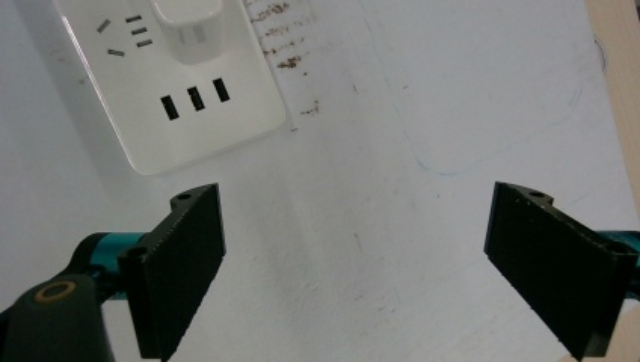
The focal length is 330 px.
Comparing the strip near (162, 83) with the point at (153, 227), the object at greater depth is the point at (153, 227).
The distance from the camera to the point at (332, 320) is 224 millimetres.
Looking through the camera, the point at (307, 346) is about 220 millimetres away.
The Euclidean distance from the point at (449, 35) to the point at (332, 320) measures 222 millimetres.
The camera is separated from the point at (449, 35) by 242 millimetres.
distance from the point at (195, 27) to the strip near (162, 83) is roughly 37 millimetres
Looking at the point at (195, 27) and the point at (607, 248), what sits nearer the lens is the point at (607, 248).
